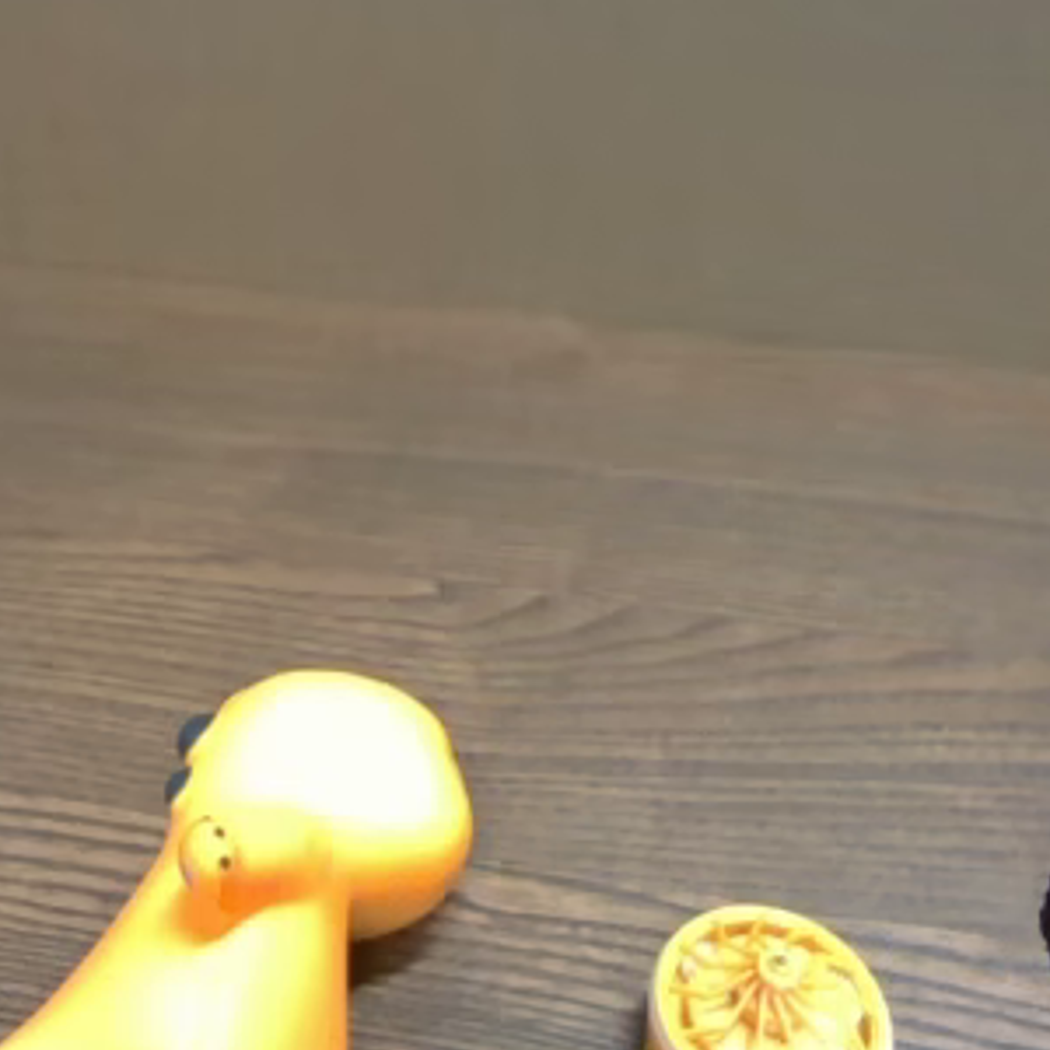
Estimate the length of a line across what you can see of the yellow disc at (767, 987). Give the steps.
Real size ≈ 4.9 cm
Endpoints: (652, 987), (876, 987)
Size in pixels = 876 − 652 = 224 px
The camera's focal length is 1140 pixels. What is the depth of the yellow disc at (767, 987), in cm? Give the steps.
Depth = focal length × real size ÷ size in pixels = 1140 × 4.9 ÷ 224 = 24.9 cm
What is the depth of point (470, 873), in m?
0.300
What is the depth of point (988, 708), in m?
0.364
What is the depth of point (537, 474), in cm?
48.0
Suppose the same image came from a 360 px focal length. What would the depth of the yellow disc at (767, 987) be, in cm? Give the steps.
Depth = focal length × real size ÷ size in pixels = 360 × 4.9 ÷ 224 = 7.9 cm
